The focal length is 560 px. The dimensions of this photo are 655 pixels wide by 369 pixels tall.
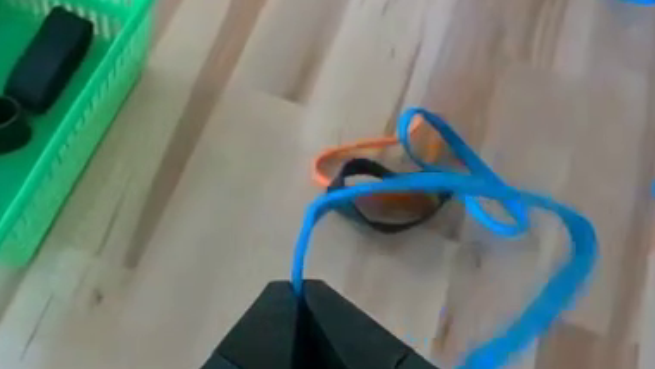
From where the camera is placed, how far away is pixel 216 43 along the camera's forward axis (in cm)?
30.1

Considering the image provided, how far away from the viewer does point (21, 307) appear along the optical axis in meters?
0.22

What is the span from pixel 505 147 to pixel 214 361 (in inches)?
10.11

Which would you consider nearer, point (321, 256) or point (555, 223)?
point (321, 256)

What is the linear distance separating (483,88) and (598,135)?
0.06m

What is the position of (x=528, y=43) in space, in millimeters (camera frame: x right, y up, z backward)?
(110, 78, -334)

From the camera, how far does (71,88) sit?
0.880 feet

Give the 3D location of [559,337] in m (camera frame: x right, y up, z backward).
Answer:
(0.101, -0.068, -0.260)

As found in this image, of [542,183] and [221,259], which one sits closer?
[221,259]

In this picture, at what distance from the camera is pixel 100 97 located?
23.5 centimetres

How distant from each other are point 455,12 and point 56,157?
237mm

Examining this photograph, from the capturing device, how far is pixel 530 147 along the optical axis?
303mm

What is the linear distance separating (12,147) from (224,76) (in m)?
0.11

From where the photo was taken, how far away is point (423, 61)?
317 millimetres

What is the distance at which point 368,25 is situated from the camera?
323mm

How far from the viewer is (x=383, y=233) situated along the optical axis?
0.27 m

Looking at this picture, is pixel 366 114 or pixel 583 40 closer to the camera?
pixel 366 114

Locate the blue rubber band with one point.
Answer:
(478, 216)
